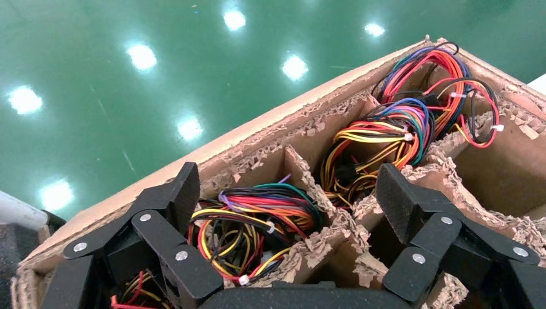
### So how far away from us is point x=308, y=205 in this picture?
8.8 in, roughly.

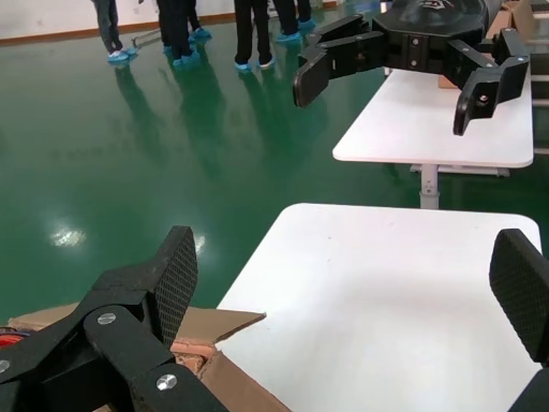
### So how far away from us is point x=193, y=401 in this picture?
3.3 in, roughly.

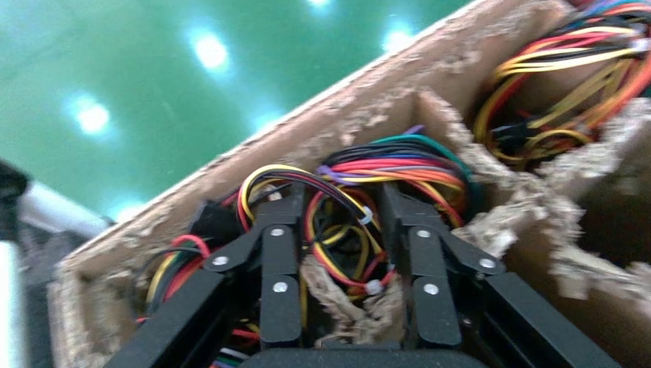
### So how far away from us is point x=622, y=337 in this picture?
5.6 in, roughly.

